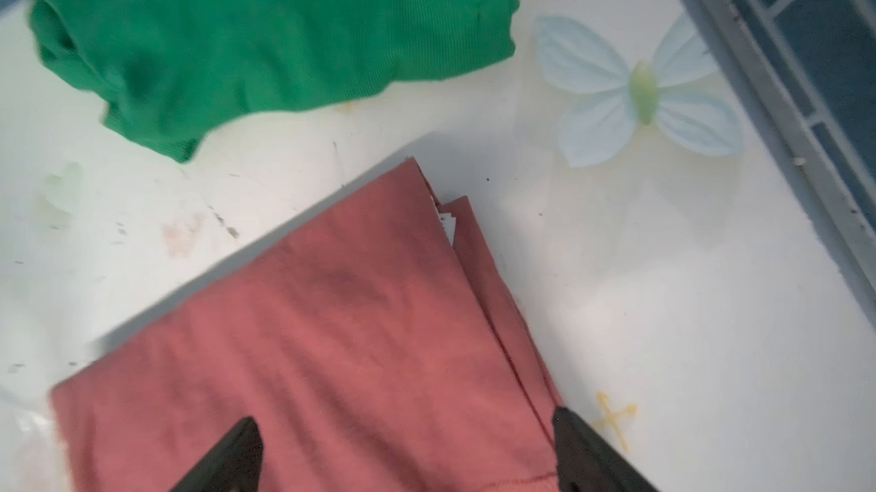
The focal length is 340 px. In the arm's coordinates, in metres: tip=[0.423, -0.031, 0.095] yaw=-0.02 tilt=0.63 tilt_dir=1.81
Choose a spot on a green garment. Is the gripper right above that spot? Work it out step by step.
Green garment: pixel (274, 21)
Where the gripper would land: (428, 368)
Offset right in the image ≈ -0.083 m
Offset up in the image ≈ 0.168 m
Image right, in the arm's axes = (cos(yaw), sin(yaw)) = (cos(-0.02), sin(-0.02)) = (1.000, -0.020)
Image up, in the arm's axes = (-sin(yaw), cos(yaw)) = (0.020, 1.000)
Move = offset right * image right + offset up * image up = -0.083 * (1.000, -0.020) + 0.168 * (0.020, 1.000) = (-0.080, 0.170) m
Goal = tip + move = (0.423, -0.031) + (-0.080, 0.170) = (0.343, 0.139) m
Length of the move = sqrt((-0.080)^2 + 0.170^2) = 0.188 m
Lined up (within 0.02 m)? 0.188 >= 0.02, so no
